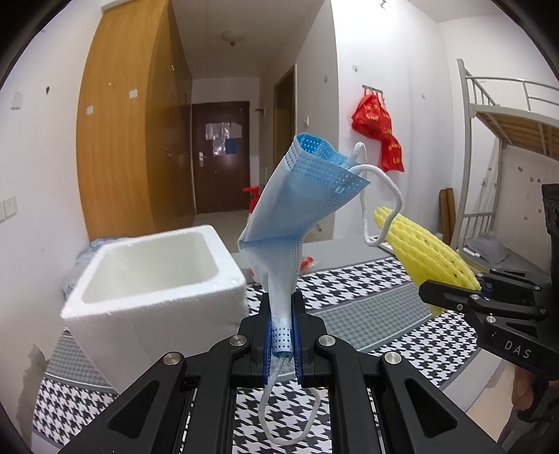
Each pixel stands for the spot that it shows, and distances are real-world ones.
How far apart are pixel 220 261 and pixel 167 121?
2.046 metres

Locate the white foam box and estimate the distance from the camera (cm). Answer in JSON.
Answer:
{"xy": [150, 279], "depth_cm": 27.3}

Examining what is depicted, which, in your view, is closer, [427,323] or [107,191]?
[427,323]

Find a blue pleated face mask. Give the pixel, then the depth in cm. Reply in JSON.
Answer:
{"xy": [297, 206], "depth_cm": 10.6}

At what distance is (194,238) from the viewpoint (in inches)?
11.05

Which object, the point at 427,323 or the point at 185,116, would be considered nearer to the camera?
the point at 427,323

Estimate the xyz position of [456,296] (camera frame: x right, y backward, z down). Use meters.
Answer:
(0.127, -0.113, 0.038)

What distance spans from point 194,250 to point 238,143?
373.2 centimetres

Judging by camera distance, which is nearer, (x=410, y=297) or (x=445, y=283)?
(x=445, y=283)

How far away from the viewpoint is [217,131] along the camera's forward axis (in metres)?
3.300

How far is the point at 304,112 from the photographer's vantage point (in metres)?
1.715

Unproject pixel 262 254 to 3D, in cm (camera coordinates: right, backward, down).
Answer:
(-1.1, -12.9, 0.7)

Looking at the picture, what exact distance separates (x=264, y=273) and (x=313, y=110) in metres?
1.860

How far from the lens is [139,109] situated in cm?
94.2

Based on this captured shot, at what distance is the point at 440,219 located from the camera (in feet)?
6.380

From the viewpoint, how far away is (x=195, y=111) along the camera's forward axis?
3039mm

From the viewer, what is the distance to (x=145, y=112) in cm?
97.0

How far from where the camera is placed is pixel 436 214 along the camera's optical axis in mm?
1883

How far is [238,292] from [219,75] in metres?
4.156
